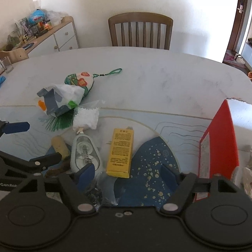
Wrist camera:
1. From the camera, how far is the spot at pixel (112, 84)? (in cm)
That's 34.1 cm.
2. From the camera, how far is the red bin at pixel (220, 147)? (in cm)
That's 14.6 cm.
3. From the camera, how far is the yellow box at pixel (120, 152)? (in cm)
That's 20.4 cm.
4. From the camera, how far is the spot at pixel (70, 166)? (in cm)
That's 22.1 cm.
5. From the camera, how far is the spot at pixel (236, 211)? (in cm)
That's 4.1 cm.
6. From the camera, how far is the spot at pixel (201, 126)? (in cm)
That's 25.7 cm.
